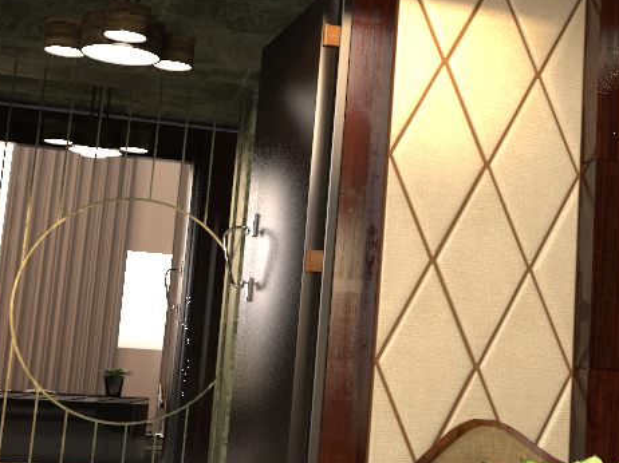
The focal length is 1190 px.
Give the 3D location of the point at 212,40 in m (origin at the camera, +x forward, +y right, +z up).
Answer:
(4.95, -0.40, 0.79)

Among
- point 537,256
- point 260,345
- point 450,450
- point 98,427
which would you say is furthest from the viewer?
point 98,427

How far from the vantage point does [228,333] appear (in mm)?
5066

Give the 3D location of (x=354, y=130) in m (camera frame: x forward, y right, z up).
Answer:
(3.51, 0.13, 0.30)

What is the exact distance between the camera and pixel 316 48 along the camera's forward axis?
3591 mm

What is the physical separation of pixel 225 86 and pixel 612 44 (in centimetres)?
209

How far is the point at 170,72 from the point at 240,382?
1.55 metres

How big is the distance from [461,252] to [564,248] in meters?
0.33

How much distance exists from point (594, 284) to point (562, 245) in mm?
161

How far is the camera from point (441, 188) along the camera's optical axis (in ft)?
11.2

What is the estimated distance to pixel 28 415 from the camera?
16.3 feet

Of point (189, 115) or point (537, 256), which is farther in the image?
point (189, 115)

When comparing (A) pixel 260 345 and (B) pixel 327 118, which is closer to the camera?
(B) pixel 327 118

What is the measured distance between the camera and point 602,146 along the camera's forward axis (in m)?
3.43

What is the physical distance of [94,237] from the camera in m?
5.10

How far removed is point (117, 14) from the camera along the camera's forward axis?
12.7ft

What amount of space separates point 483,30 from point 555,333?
925 millimetres

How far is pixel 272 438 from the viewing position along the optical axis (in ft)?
11.8

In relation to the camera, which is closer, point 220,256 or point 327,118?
point 327,118

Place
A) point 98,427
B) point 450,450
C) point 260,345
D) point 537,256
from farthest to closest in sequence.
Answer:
point 98,427, point 260,345, point 537,256, point 450,450

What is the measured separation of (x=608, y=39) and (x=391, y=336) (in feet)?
3.61

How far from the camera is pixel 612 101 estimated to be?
345 cm

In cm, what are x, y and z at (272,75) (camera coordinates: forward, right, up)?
(410, -13, 54)
